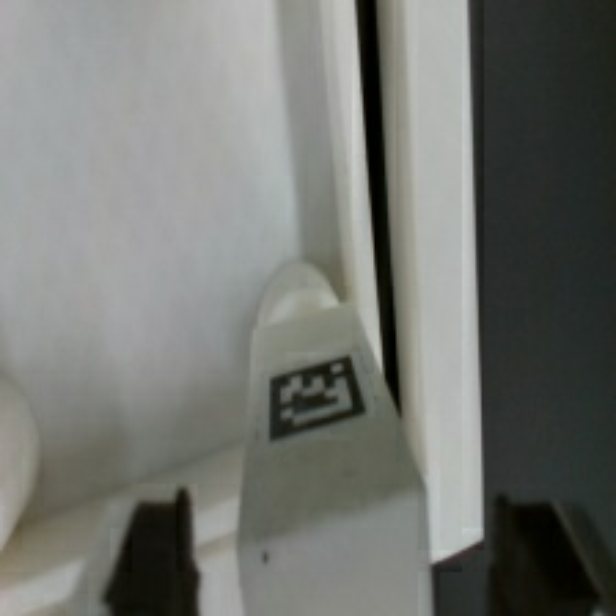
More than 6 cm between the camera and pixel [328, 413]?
Yes
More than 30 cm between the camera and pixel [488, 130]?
No
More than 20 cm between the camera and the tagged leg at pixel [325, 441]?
No
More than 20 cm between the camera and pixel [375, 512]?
No
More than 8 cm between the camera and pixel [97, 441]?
Yes
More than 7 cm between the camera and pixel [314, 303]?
Yes
